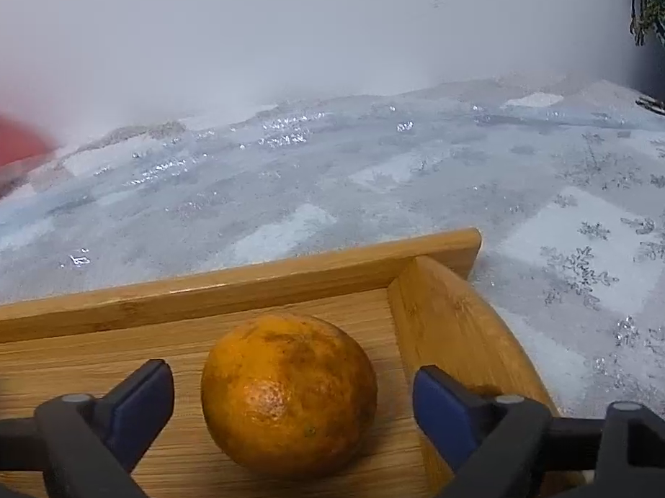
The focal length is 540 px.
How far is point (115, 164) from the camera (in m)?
0.450
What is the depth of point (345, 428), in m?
0.142
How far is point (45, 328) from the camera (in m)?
0.242
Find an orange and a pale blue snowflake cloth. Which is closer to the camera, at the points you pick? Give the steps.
Orange: pixel (289, 394), depth: about 14.1 cm
Pale blue snowflake cloth: pixel (626, 229), depth: about 24.9 cm
Depths: 14.1 < 24.9
Closer to the camera: orange
